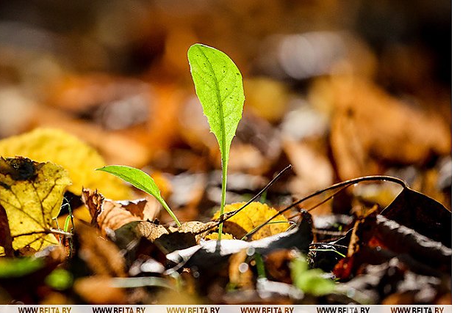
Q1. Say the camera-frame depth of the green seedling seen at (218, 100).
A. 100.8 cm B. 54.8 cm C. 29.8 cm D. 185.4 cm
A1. C

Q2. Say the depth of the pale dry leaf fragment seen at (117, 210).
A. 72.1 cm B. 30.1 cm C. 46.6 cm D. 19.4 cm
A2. B

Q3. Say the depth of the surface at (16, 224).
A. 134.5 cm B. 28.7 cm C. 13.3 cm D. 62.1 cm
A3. B

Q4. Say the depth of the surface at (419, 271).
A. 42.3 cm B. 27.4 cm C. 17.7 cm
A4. B

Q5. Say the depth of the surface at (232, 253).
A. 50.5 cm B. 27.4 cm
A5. B

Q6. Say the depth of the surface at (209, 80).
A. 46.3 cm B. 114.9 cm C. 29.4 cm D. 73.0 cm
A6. C

